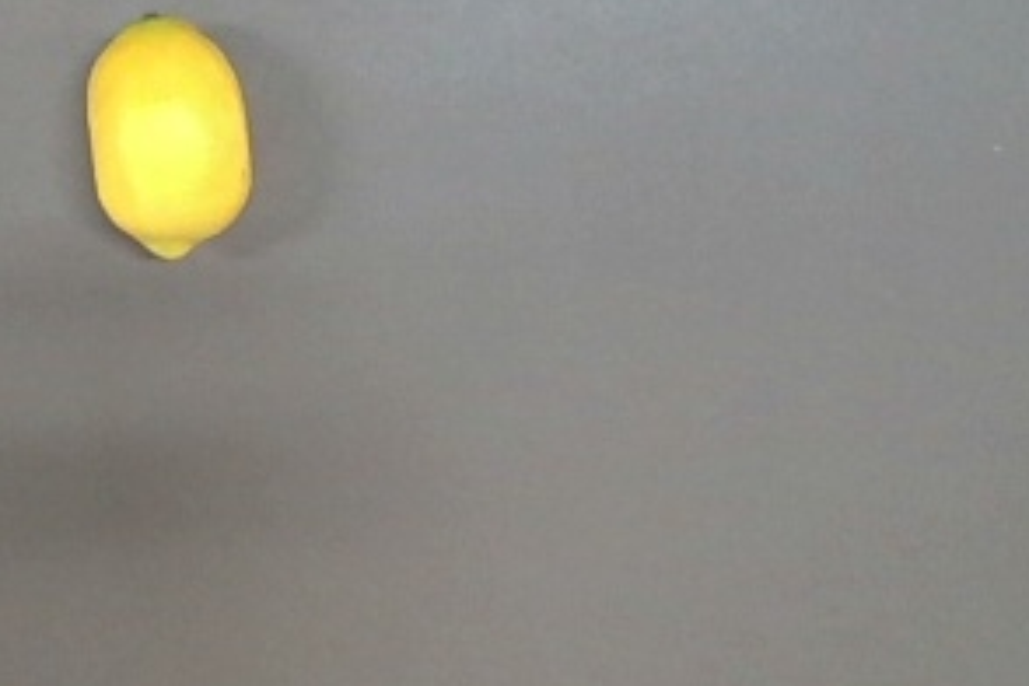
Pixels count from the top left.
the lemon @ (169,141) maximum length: 91 mm
